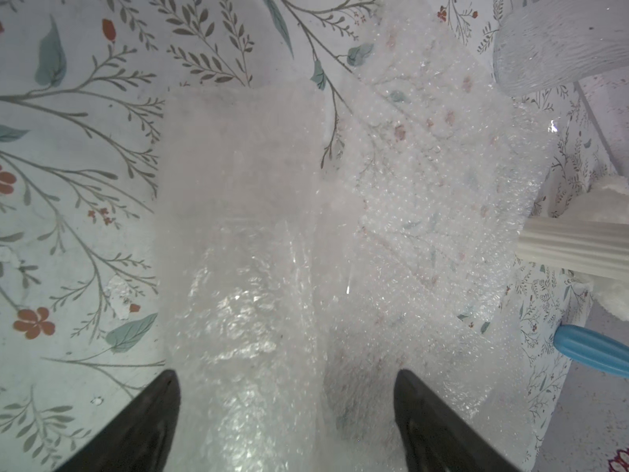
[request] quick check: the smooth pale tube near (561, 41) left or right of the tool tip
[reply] right
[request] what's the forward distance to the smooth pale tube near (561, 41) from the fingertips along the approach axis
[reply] 0.242 meters
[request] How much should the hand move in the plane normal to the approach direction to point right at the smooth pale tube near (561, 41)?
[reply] right by 0.262 meters, then up by 0.128 meters
